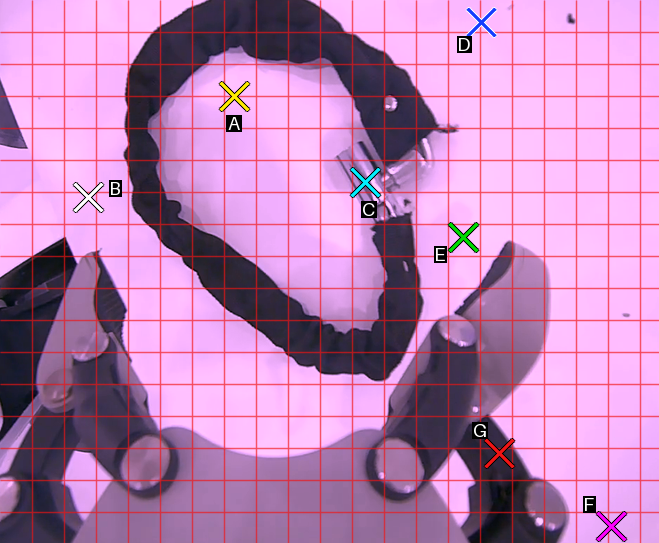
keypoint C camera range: 0.182 meters.
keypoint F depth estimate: 0.232 meters.
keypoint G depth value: 0.089 meters.
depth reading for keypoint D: 0.165 meters.
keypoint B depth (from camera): 0.234 meters.
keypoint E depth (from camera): 0.197 meters.
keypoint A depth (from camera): 0.194 meters.
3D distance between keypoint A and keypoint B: 0.144 meters.
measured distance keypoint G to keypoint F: 0.234 meters.
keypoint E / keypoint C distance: 0.065 meters.
